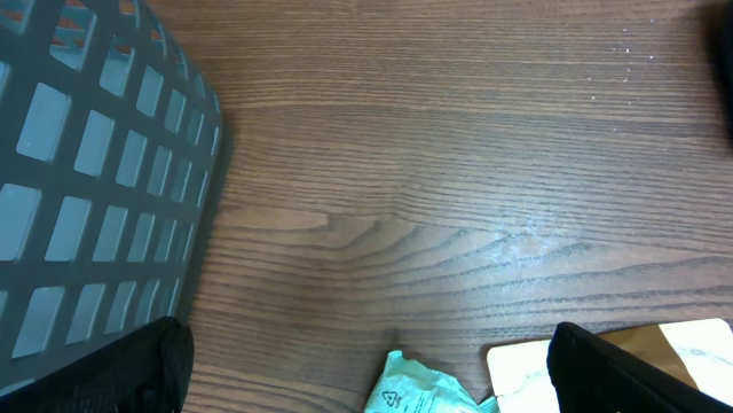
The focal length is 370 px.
The horizontal and vertical correction to target the green packet is 31 millimeters right and 133 millimeters down.
The green packet lies at roughly 233 millimeters from the camera.
